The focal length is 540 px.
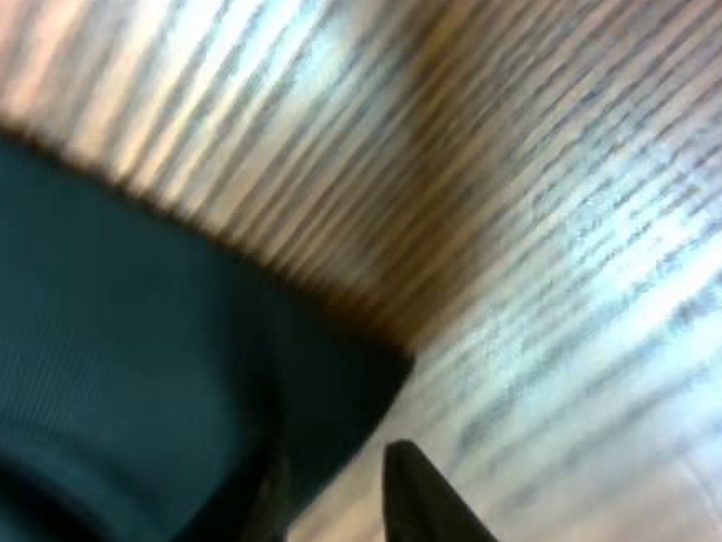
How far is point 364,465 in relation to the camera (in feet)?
0.38

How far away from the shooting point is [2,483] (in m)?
0.13

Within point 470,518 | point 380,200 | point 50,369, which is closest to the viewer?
point 470,518

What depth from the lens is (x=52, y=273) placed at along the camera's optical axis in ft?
0.32

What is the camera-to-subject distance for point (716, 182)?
0.261 feet

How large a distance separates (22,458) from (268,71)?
0.357ft

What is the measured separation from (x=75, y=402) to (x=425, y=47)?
100mm

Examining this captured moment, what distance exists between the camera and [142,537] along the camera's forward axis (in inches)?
5.16

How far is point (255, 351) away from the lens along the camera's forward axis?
10.1 centimetres

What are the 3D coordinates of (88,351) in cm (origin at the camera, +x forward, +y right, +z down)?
(10.6, -5.5, 1.6)

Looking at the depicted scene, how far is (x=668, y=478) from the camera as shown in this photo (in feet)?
0.35

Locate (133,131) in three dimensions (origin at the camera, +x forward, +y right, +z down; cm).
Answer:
(8.4, -3.7, -2.2)

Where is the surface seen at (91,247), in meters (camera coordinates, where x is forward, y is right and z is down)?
(0.094, -0.049, -0.004)

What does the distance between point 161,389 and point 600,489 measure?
0.303ft

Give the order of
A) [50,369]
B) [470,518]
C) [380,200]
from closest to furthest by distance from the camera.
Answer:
[470,518] < [380,200] < [50,369]

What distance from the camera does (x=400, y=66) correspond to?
76mm

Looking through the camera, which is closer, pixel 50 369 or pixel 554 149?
pixel 554 149

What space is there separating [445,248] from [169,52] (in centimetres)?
5.2

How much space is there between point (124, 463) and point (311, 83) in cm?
9.5

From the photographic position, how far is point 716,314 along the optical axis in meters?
0.09

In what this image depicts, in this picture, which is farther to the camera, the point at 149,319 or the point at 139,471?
the point at 139,471

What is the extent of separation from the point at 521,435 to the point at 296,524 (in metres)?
0.06
